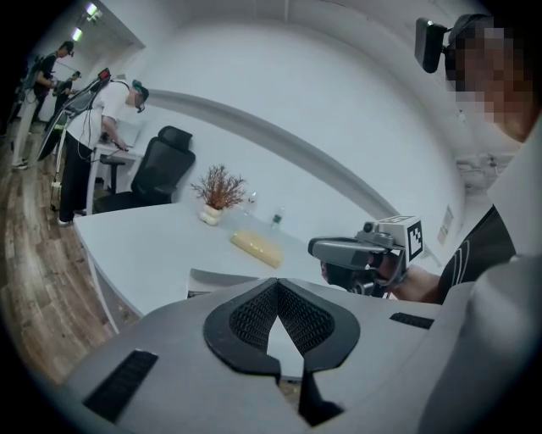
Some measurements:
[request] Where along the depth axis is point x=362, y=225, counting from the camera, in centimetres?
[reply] 110.9 cm
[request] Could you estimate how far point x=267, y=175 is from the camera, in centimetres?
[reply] 103.9 cm
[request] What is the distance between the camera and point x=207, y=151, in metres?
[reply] 0.995 m
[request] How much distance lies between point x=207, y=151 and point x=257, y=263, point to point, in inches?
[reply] 41.7 in
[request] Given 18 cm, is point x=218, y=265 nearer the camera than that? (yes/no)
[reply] no
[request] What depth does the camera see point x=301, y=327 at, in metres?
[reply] 0.071 m
